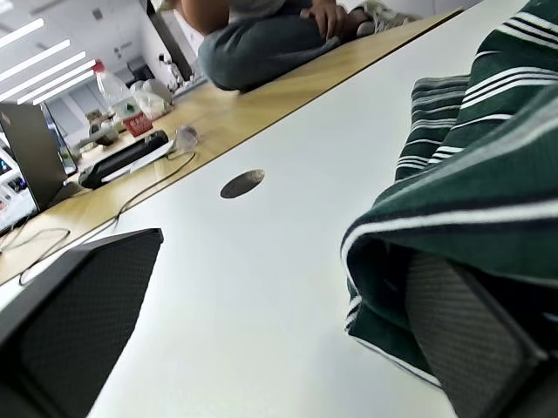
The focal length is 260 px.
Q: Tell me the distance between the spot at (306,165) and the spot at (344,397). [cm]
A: My estimate is 18.7 centimeters.
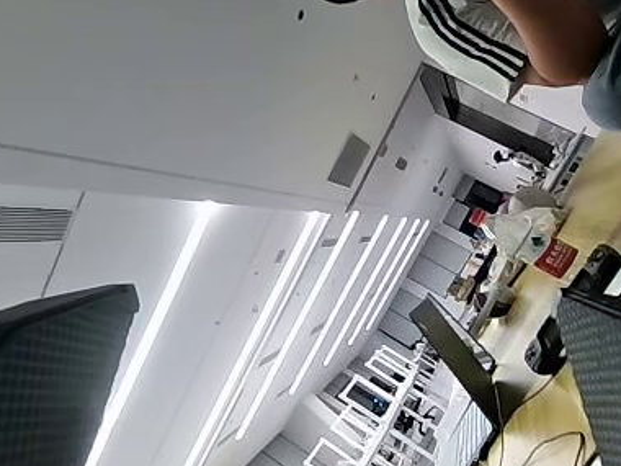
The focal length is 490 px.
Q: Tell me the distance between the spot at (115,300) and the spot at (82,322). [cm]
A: My estimate is 1.1 centimeters.
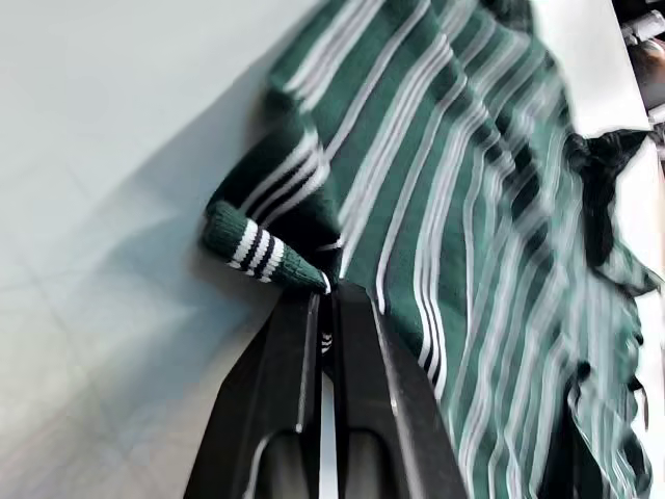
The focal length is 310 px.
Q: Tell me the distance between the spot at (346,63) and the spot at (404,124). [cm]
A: My estimate is 3.5 centimeters.
